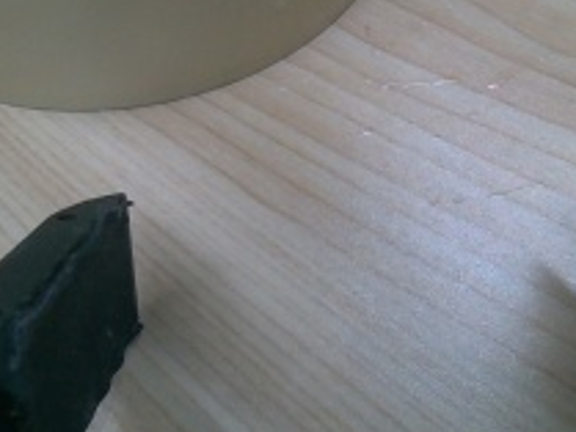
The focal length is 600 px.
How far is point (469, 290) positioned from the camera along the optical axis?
0.10m

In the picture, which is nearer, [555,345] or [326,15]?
[555,345]

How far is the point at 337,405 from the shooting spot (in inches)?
3.79

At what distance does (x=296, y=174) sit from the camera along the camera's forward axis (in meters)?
0.12

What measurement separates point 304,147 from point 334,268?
2.6cm

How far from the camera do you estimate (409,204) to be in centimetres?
11.2

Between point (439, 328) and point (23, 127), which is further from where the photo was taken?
point (23, 127)

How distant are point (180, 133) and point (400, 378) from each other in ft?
0.21

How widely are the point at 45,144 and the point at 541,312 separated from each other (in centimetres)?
9.8

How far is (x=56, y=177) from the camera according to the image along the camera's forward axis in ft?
0.38

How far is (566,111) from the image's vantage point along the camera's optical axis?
0.393 feet

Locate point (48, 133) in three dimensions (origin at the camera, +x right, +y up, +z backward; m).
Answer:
(-0.048, 0.017, -0.121)

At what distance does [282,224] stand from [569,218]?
5.3 cm

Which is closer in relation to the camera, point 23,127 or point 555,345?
point 555,345

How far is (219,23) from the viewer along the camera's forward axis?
0.357 feet

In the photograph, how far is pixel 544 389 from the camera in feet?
0.32

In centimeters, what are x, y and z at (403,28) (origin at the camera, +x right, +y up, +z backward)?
(2.6, 4.2, -13.1)

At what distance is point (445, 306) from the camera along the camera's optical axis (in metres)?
0.10

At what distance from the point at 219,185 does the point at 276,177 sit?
0.01 m

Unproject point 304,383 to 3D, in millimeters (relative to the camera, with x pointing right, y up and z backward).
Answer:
(3, -27, -98)

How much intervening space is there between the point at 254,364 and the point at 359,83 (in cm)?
6.1
